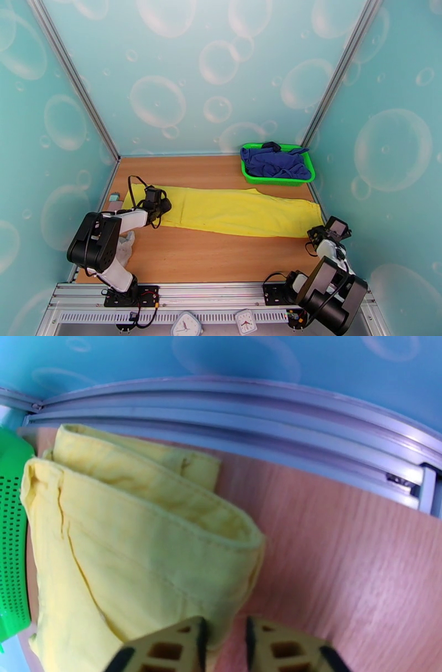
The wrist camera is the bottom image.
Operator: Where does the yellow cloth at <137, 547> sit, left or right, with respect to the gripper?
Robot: left
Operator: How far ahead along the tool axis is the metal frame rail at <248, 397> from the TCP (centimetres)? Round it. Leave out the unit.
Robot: 13
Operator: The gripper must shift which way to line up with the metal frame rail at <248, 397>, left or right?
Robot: right
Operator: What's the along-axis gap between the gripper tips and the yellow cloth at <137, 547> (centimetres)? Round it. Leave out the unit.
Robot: 3
